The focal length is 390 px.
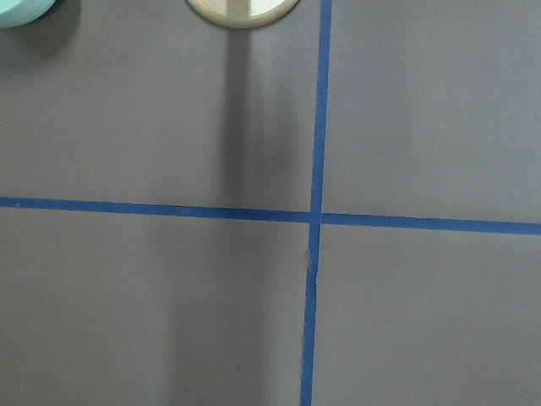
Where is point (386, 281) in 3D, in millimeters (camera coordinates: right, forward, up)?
(103, 351, -71)

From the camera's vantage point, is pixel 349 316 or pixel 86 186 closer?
pixel 349 316

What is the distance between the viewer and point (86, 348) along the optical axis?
14.43 inches

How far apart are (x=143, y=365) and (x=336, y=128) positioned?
0.283 meters

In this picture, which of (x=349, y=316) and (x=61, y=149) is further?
(x=61, y=149)

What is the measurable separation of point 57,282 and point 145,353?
0.108 m

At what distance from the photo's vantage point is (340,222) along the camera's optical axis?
14.03 inches

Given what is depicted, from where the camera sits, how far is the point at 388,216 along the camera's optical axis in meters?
0.353

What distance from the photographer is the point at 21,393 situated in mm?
369

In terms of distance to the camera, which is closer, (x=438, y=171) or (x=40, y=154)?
(x=438, y=171)

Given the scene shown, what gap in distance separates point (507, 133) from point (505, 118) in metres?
0.013

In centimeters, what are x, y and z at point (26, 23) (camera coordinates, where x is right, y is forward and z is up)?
(-24.4, 38.7, 17.8)

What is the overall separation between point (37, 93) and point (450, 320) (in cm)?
44.4

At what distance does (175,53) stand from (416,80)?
0.746 ft

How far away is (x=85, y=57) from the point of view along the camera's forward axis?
0.381m

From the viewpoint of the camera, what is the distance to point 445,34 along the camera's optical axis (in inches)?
14.07

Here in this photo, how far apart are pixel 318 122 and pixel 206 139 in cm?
10.6

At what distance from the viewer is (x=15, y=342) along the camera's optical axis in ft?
1.219

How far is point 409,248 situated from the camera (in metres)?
0.351

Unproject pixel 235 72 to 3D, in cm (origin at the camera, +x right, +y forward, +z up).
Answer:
(-3.4, 37.0, 12.2)

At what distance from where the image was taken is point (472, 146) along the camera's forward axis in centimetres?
35.1
